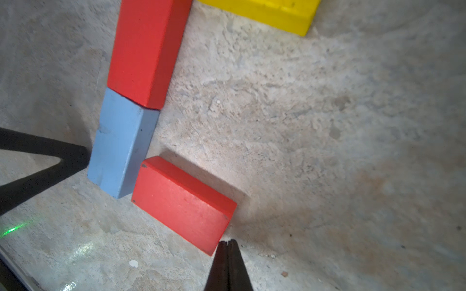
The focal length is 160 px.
**Question:** How broad is the blue block?
**Answer:** 0.033 meters.

**Question:** How long do you think the blue block is?
**Answer:** 0.061 meters.

